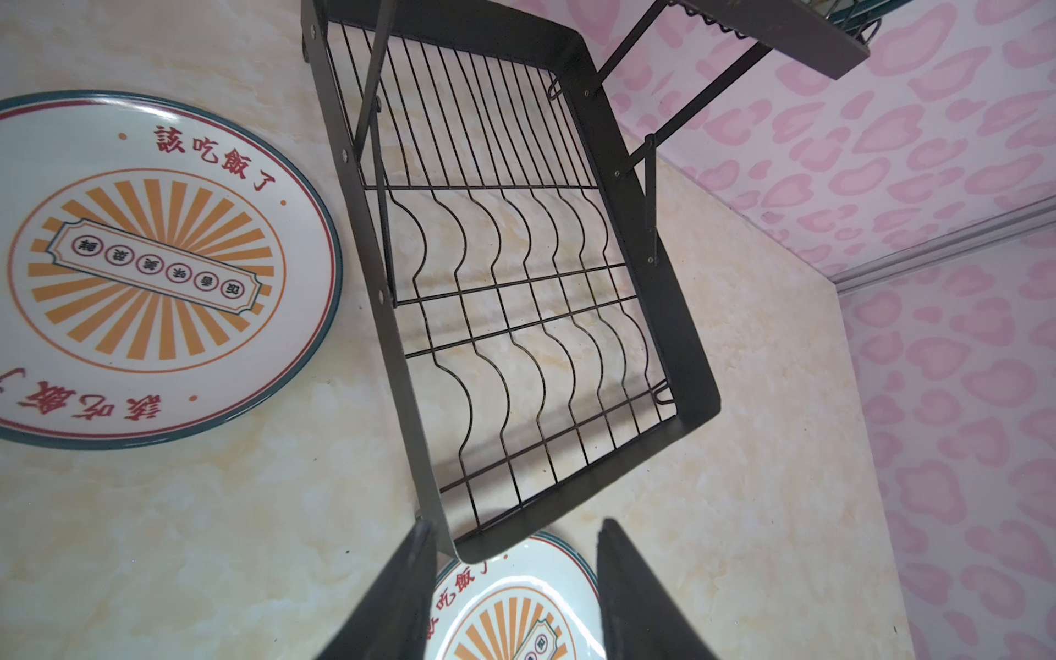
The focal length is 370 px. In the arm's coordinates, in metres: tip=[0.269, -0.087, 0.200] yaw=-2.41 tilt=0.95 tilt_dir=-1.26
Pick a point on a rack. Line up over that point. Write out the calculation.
Rack: pixel (548, 367)
Where the gripper would land: (374, 503)
Gap right in the image ~ 0.136 m
Gap up in the image ~ 0.105 m
Image right, in the arm's axes = (cos(yaw), sin(yaw)) = (cos(-2.41), sin(-2.41)) = (-0.744, -0.668)
Image up, in the arm's axes = (-sin(yaw), cos(yaw)) = (0.668, -0.744)
Move = gap right * image right + gap up * image up = 0.136 * (-0.744, -0.668) + 0.105 * (0.668, -0.744) = (-0.031, -0.169) m
New position = tip + move = (0.269, -0.087) + (-0.031, -0.169) = (0.238, -0.256) m
Distance to move = sqrt((-0.031)**2 + (-0.169)**2) = 0.172 m
Lined up to begin with (within 0.02 m)? 0.172 >= 0.02, so no
